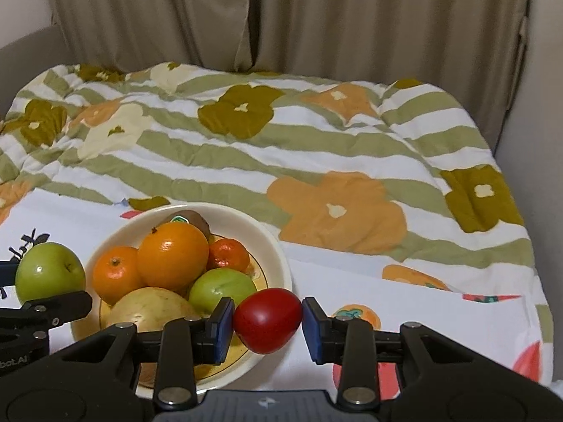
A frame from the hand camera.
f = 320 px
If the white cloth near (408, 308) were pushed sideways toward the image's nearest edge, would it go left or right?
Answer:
Right.
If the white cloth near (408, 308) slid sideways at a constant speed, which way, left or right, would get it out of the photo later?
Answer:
Left.
